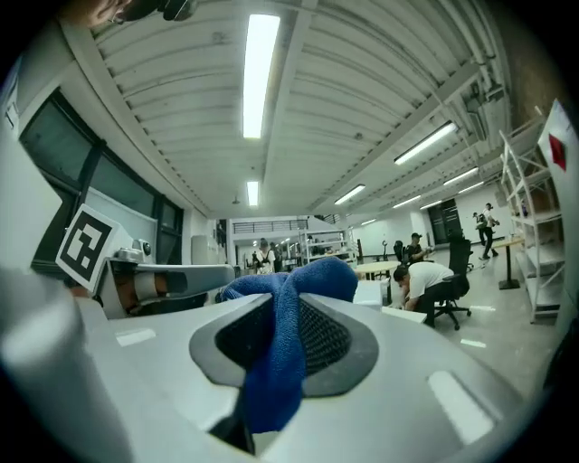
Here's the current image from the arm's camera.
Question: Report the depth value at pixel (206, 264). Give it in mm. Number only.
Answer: 2862

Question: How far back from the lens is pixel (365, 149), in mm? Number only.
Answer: 2120

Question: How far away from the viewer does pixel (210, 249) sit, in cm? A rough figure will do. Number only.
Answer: 312

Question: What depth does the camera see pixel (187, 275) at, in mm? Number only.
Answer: 107

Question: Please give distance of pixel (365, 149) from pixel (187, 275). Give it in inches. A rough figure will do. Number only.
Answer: 115

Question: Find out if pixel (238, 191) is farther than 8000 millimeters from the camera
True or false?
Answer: False

